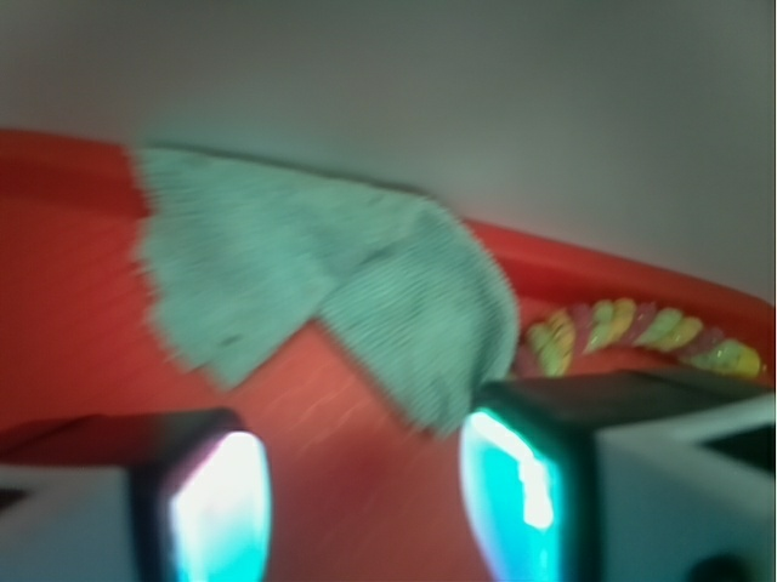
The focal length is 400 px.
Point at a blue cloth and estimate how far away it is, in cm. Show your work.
Position in the image: (255, 249)
Opposite edges: (139, 254), (516, 332)
Size in pixels = √((516 − 139)² + (332 − 254)²) = 385 px
Physical size ≈ 11.8 cm
Depth = focal length × physical size ÷ size in pixels = 400 × 11.8 ÷ 385 = 12.3 cm
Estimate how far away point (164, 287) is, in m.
0.117
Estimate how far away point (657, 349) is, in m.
0.143
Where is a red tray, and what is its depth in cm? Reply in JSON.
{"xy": [366, 490], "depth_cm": 11.3}
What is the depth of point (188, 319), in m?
0.115
